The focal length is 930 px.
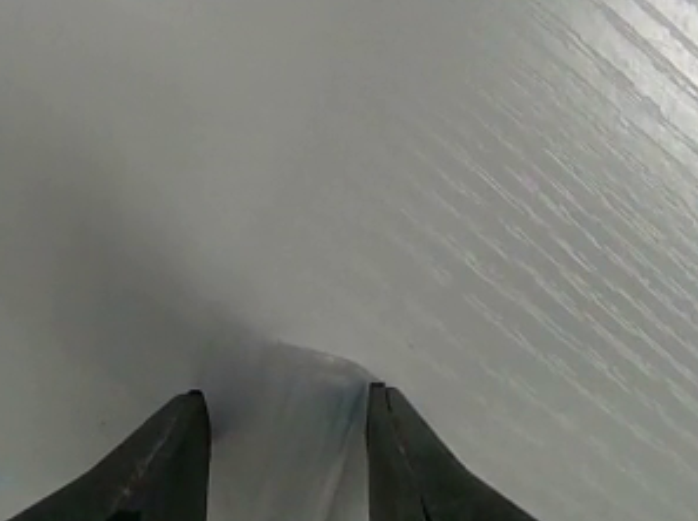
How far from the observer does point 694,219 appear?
14.3 centimetres

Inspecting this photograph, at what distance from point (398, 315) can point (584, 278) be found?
2.9cm

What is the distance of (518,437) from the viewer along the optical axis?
149 millimetres

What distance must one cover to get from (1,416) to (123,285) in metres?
0.03

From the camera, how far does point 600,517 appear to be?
0.496 ft

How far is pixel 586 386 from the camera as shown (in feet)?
0.48

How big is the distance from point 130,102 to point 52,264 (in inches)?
1.12

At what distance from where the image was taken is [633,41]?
138 millimetres

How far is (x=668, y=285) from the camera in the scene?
0.474 feet

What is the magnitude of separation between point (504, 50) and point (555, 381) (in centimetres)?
5.2

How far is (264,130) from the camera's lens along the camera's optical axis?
141 millimetres

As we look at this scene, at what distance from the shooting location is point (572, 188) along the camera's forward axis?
0.14 m

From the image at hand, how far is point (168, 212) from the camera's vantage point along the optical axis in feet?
0.47

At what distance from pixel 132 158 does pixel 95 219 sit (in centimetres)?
1.1

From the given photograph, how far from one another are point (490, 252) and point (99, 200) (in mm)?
61

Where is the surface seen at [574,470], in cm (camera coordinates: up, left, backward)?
(-3.4, -3.6, -15.0)

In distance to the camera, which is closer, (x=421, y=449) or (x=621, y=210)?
(x=421, y=449)

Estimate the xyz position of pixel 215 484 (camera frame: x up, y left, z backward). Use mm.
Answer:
(-37, 22, -151)

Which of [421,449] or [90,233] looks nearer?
[421,449]

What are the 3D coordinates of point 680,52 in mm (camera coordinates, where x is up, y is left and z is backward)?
(31, -49, -139)
